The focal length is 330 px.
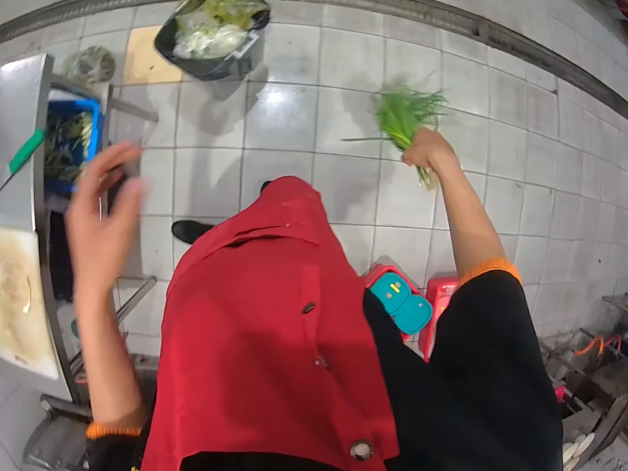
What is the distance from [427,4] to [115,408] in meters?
1.938

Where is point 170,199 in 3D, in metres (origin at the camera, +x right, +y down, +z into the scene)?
(-0.630, -0.162, 1.329)

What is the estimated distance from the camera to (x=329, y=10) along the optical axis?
1.266 m

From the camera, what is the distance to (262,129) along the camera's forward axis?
131.6cm

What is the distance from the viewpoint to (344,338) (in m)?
0.261

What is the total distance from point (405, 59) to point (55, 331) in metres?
1.648

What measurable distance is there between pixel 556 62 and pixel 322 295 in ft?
7.252

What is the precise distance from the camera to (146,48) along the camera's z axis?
1.181m

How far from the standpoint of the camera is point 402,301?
1352 millimetres

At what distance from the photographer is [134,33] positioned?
1140 millimetres

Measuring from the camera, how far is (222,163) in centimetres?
132.8

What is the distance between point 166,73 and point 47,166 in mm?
742

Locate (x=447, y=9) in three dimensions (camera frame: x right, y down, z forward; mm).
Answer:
(730, -1205, 1325)

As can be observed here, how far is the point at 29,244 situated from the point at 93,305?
0.388 metres

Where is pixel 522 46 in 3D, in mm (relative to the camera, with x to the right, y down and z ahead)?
(1239, -1102, 1372)

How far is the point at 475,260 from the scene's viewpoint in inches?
16.04

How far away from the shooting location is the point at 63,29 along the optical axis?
1.053 metres

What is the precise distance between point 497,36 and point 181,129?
1757 millimetres
